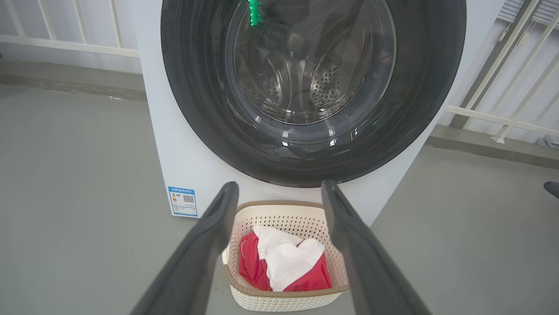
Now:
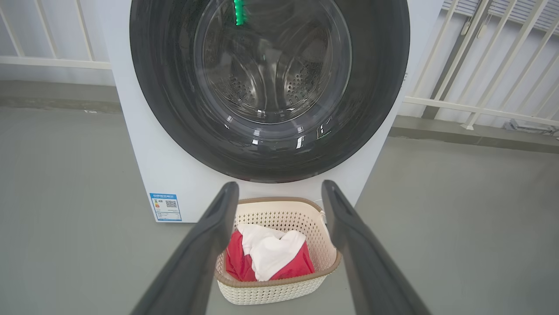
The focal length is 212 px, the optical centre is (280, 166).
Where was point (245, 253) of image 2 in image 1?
[260, 257]
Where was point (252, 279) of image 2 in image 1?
[267, 287]
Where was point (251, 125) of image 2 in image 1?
[276, 124]
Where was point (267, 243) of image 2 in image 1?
[284, 249]
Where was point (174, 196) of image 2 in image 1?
[192, 191]
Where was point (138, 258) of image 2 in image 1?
[153, 251]
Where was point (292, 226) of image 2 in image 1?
[309, 232]
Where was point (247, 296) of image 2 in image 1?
[260, 304]
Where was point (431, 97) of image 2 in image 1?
[462, 105]
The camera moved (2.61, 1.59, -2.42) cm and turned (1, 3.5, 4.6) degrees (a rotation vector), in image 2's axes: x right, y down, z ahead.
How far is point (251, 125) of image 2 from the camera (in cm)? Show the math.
Match in image 1: (276, 124)
Lens distortion: small
With the camera's turn undone = (276, 124) rotated by (-1, -3.5, -4.6) degrees = (260, 129)
Disparity in x = 260 - 251 = 9 px, too small to triangulate
Depth by eye ~ 51.7 cm
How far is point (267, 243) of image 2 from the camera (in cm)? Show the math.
Match in image 1: (284, 249)
Lens distortion: small
With the camera's turn undone = (284, 249) rotated by (-1, -3.5, -4.6) degrees = (278, 253)
Disparity in x = 278 - 267 = 11 px
Pixels from centre = 278 - 280 = -2 px
Depth = (focal length * move right - pixels from centre * move ahead) / disparity = (212 * 2.61 - (-2) * (-2.42)) / 11 = (553.32 - 4.84) / 11 = 548.48 / 11 = 49.9 cm
